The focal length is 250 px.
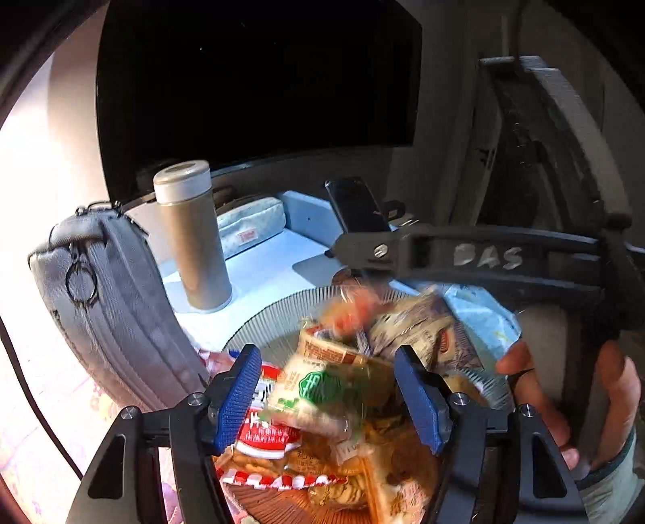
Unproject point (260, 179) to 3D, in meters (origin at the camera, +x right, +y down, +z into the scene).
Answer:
(-0.144, -0.239, 0.511)

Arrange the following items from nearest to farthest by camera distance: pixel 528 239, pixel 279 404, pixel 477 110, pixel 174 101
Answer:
pixel 528 239, pixel 279 404, pixel 174 101, pixel 477 110

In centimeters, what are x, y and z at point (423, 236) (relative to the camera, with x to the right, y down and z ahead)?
(3.3, -1.6, 7.6)

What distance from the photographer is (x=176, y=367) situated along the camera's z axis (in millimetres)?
149

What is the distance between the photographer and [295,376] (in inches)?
5.95

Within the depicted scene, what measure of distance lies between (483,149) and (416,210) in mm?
610

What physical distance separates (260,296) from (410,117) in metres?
0.795

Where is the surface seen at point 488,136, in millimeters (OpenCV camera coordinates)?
(958, -866, 1018)

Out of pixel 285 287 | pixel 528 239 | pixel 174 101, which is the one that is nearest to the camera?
pixel 528 239

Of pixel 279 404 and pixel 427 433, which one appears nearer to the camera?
pixel 427 433

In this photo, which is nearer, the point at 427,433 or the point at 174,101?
the point at 427,433

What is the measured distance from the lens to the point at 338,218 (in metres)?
0.327

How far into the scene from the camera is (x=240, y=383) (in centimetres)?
8.8

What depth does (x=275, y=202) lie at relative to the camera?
18.78 inches

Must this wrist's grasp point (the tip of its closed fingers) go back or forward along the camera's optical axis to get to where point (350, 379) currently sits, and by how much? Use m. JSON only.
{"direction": "forward", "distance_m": 0.025}

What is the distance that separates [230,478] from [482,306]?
0.320 meters

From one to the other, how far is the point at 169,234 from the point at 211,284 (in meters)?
0.093

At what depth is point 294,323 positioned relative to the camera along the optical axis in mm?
277

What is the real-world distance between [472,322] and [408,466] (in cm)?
20.8

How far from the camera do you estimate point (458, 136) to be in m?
1.346

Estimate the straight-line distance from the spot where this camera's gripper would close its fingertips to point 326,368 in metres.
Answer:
0.034

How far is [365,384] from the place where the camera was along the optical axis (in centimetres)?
16.2

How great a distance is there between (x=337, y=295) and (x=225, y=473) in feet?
0.739

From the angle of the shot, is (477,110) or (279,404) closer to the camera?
(279,404)

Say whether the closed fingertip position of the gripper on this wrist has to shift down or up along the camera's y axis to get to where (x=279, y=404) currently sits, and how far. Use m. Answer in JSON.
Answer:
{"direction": "down", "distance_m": 0.037}

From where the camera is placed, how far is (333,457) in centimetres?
14.3

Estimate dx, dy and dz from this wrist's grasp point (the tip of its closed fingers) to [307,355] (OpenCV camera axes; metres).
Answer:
(-0.013, 0.020, 0.058)
